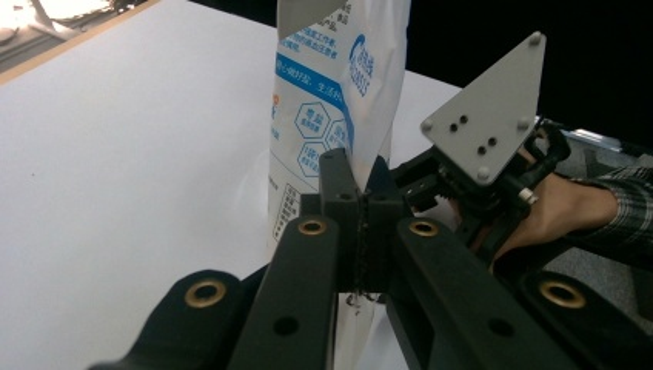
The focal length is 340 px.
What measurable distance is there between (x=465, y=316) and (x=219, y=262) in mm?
245

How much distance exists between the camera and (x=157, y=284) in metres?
0.252

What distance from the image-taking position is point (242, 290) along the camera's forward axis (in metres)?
0.063

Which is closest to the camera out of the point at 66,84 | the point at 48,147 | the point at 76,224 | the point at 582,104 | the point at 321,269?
the point at 321,269

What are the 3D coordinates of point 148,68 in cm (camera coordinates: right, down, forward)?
(-22.1, -14.4, 41.2)

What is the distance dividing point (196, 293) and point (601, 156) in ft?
5.836

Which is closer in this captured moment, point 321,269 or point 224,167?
point 321,269

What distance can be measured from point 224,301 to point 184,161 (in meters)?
0.300

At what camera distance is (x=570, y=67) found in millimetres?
1166

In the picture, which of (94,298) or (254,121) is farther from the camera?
(254,121)

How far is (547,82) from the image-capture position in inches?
48.87

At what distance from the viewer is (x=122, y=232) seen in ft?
0.901

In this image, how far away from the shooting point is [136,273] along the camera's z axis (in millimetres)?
255

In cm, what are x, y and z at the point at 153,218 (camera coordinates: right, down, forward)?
(-14.9, 2.8, 28.6)

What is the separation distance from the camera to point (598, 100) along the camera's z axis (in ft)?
4.046

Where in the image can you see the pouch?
[331, 93]

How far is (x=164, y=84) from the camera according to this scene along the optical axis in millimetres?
397

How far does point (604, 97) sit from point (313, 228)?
155.9 cm
